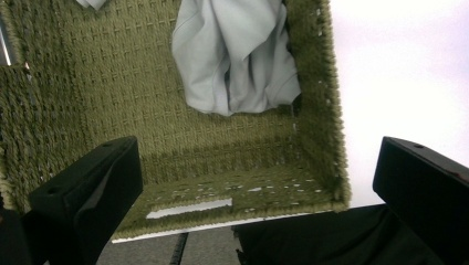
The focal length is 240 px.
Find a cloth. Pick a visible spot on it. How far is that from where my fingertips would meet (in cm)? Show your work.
Where the fingertips would meet: at (255, 148), depth ≈ 11.4 cm
Cloth: at (238, 61), depth ≈ 21.3 cm
Ahead = object depth − fingertip depth = 21.3 − 11.4 = 9.9 cm
Right of the fingertips ≈ -0.6 cm
Down from the fingertips ≈ -7.1 cm
Total distance = √(ahead² + right² + down²) = √(9.9² + (-0.6)² + (-7.1)²) = 12.2 cm
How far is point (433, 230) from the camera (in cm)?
6.8
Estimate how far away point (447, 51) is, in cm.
27.8
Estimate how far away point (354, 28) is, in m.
0.275
